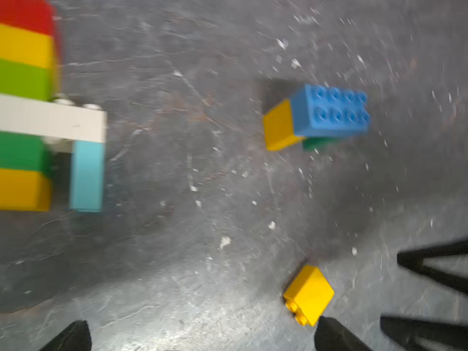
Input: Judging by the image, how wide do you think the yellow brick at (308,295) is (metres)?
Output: About 0.04 metres
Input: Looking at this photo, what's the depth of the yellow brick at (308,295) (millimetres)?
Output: About 215 millimetres
